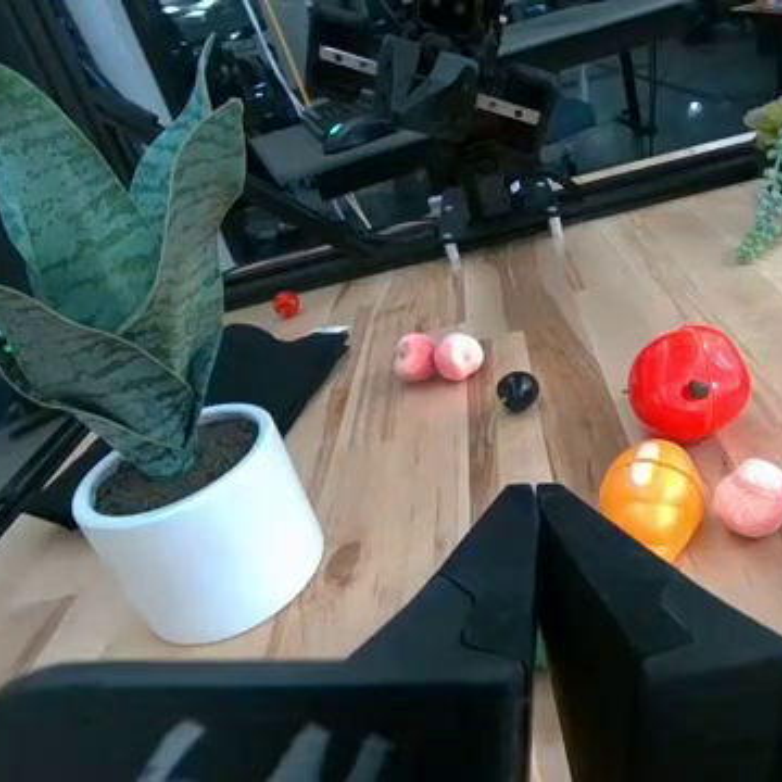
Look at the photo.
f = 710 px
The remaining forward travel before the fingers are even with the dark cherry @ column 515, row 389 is 30.7 centimeters.
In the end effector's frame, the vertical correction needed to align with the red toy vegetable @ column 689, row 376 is 5.9 centimeters down.
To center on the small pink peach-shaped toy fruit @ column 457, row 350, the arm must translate left.
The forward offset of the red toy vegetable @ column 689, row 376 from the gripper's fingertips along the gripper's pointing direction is 23.1 centimeters.
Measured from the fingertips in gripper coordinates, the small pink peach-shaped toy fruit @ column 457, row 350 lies 2.3 centimeters left, 8.7 centimeters down and 36.3 centimeters forward.
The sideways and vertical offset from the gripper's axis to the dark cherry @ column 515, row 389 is 1.4 centimeters right and 9.4 centimeters down.
